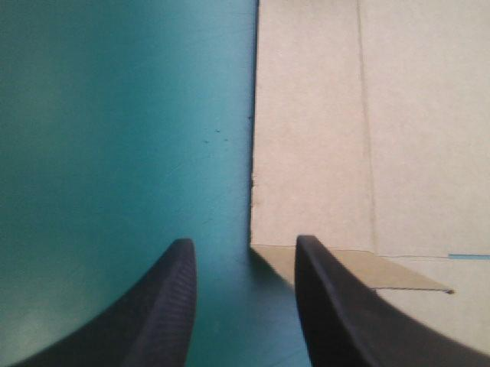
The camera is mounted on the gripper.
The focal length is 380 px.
do i go right to grab the box at <367, 138>?
yes

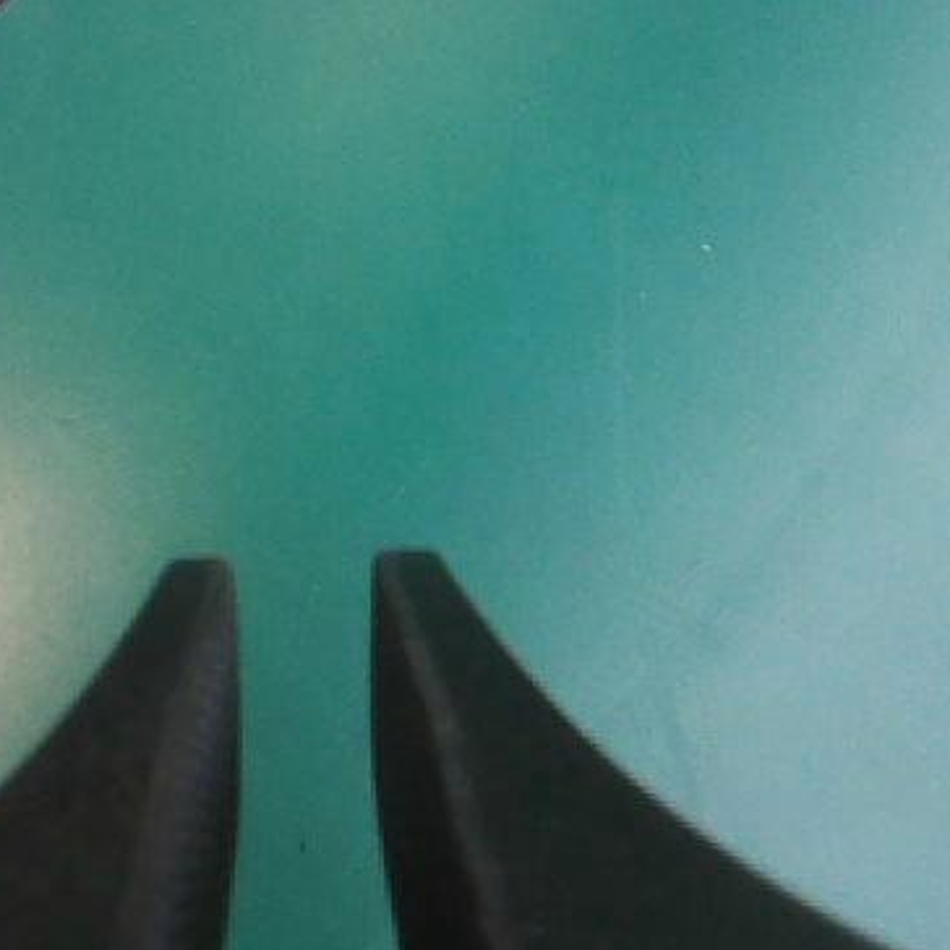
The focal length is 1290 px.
do i go right to grab the teal-green cover at <640, 139>?
yes

